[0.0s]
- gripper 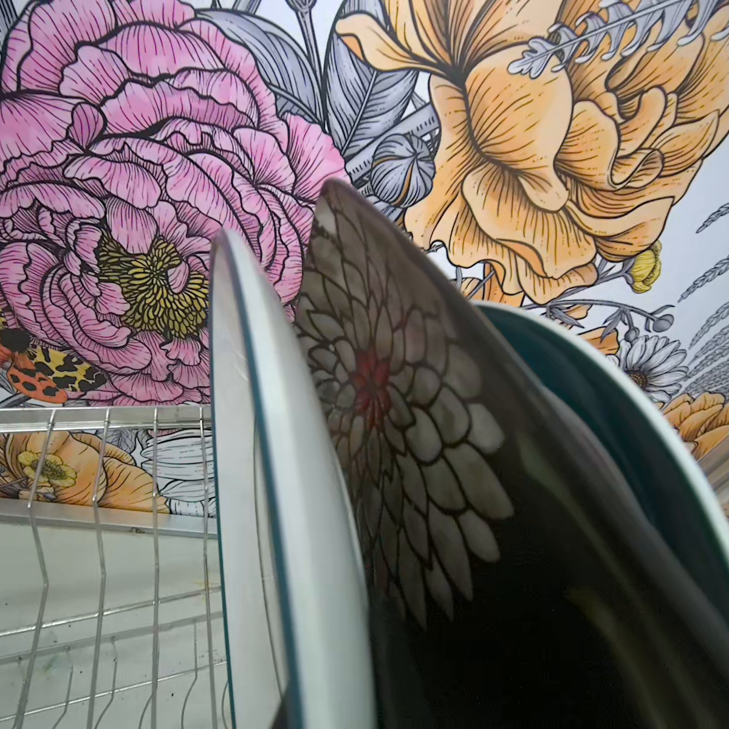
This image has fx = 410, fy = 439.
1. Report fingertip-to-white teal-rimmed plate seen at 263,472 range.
It's 4.9 centimetres.
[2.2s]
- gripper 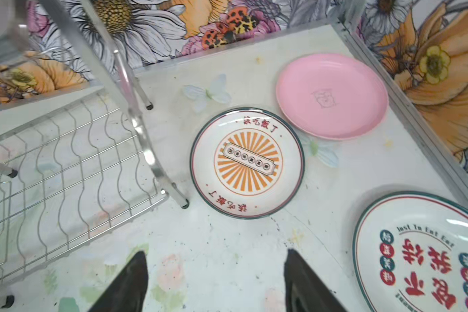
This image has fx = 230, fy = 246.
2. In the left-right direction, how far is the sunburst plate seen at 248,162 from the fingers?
6.3 centimetres to the right or so.
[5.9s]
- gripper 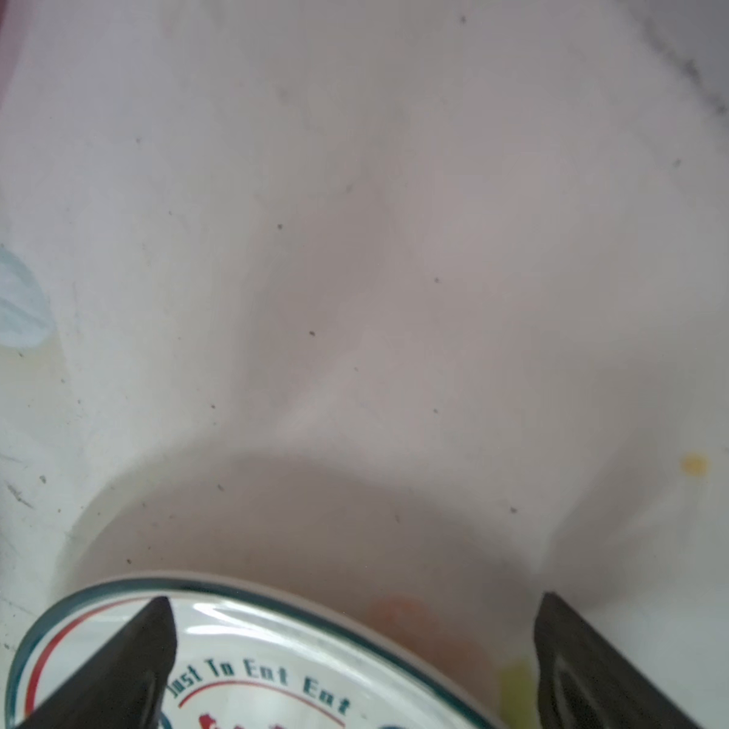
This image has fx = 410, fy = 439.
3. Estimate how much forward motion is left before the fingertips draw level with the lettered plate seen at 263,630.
Still 1.3 centimetres.
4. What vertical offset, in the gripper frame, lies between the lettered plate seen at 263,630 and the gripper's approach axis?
2.2 centimetres down in the tool frame.
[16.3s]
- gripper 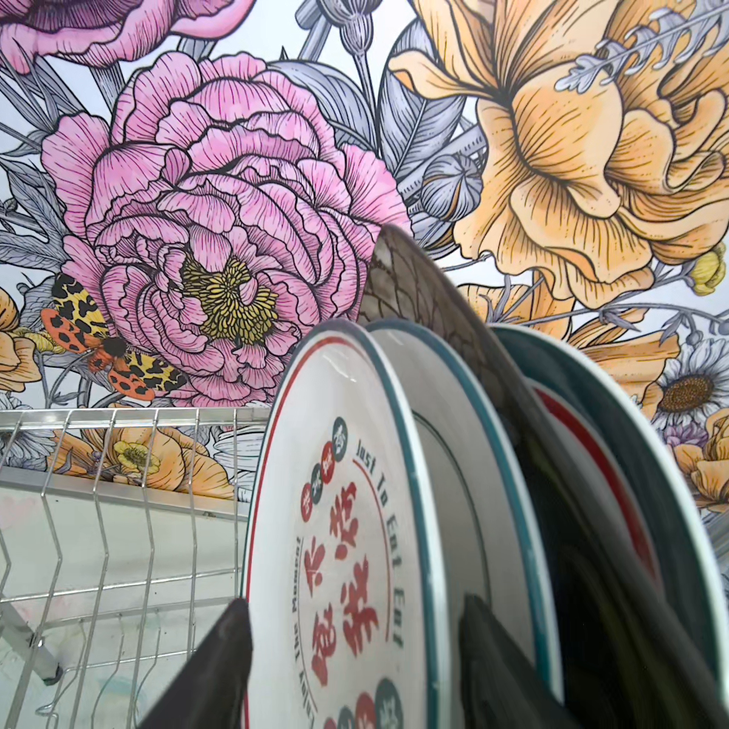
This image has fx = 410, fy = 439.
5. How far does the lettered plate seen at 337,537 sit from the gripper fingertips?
About 5.2 centimetres straight-line.
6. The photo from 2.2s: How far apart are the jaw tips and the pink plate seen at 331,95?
44.5 centimetres in a straight line.
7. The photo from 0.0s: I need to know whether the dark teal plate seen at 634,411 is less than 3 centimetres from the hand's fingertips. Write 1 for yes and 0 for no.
0
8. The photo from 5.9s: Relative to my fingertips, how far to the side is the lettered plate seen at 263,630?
2.4 centimetres to the left to line up with the lettered plate seen at 263,630.
